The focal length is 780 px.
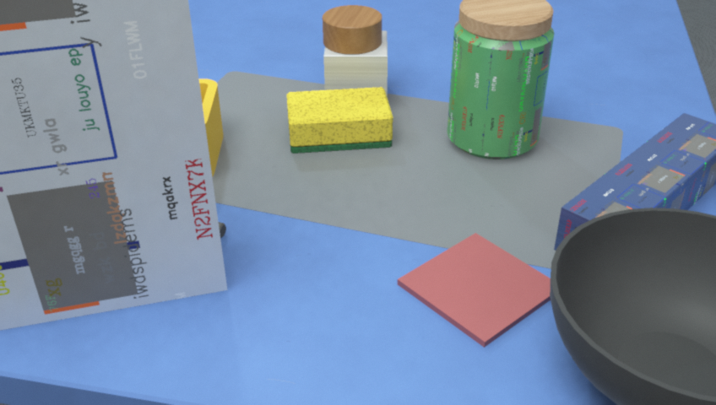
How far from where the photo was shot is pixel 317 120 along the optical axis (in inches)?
25.14

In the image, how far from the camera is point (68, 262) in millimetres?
469

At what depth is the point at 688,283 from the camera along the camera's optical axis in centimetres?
48.3

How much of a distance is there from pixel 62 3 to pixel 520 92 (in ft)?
1.15

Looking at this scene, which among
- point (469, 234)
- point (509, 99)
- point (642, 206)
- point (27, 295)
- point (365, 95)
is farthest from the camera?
point (365, 95)

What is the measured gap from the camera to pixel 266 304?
0.50 m

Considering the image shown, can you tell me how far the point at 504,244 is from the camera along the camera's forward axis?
1.810ft

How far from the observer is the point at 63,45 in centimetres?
39.6

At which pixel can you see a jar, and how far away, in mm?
[499, 76], 595 mm

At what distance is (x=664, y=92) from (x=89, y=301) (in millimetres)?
550

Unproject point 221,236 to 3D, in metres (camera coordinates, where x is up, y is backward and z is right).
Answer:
(-0.024, -0.557, -0.097)

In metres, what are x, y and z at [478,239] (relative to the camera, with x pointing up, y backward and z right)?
(-0.026, -0.549, 0.085)

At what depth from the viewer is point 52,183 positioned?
1.434 feet

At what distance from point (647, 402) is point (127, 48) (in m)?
0.32

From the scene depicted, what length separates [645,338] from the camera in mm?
470

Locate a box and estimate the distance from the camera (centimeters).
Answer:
(651, 175), 55.4 centimeters

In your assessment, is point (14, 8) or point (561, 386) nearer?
point (14, 8)

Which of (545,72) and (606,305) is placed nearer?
(606,305)

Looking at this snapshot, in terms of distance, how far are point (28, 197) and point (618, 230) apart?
0.35 metres
